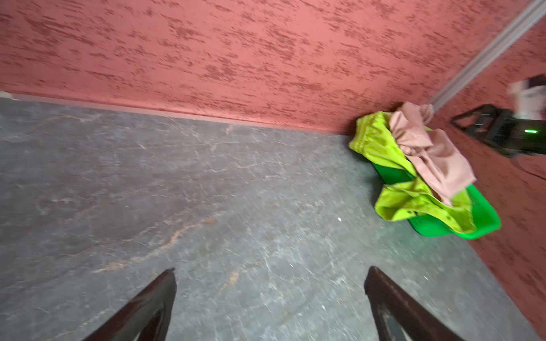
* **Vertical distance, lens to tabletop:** 13.5 inches
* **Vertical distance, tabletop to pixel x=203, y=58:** 5.0 inches
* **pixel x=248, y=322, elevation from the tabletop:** 0.0 inches
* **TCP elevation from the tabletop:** 9.6 inches
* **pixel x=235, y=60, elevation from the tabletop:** 5.5 inches
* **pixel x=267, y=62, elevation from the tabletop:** 6.0 inches
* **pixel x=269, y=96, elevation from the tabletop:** 2.8 inches
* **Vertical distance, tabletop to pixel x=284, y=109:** 1.6 inches
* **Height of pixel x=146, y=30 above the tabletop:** 6.0 inches
